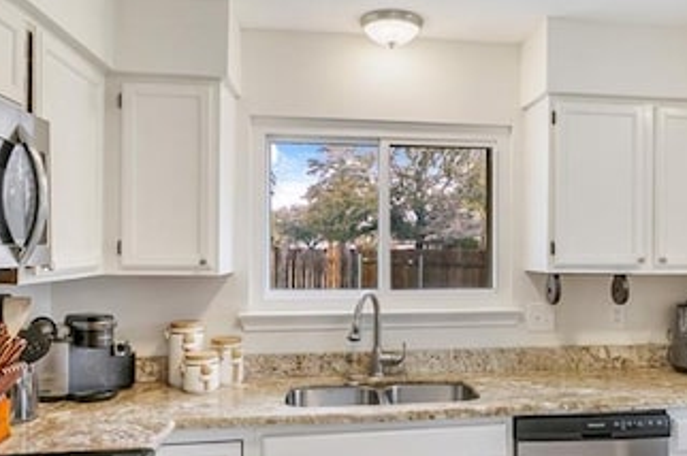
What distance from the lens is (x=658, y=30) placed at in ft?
9.25

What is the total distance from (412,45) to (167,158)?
119 cm

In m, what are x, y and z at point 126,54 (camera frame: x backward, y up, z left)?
(-2.75, 0.65, 0.79)

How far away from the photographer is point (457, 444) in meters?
2.39

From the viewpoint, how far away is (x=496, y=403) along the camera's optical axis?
2.42 metres

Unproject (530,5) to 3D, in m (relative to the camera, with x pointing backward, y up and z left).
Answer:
(-2.67, 0.88, -0.74)

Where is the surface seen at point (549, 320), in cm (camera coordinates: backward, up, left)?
(-309, -44, -97)

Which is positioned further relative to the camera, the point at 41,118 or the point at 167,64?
the point at 167,64

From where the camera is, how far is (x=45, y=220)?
6.13 ft

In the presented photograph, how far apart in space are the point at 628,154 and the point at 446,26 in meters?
0.96

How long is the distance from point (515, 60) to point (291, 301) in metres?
1.52

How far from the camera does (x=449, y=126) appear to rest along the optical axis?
3.16 meters

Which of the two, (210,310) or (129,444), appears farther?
(210,310)

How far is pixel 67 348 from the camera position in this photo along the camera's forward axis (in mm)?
2660

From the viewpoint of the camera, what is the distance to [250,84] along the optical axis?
3117 millimetres

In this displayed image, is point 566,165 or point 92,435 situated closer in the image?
point 92,435

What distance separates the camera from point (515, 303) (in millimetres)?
3119

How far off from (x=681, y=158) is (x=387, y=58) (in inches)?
54.4

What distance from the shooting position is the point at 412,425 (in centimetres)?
238

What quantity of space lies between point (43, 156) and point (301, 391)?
4.43 ft

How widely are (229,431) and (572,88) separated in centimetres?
190
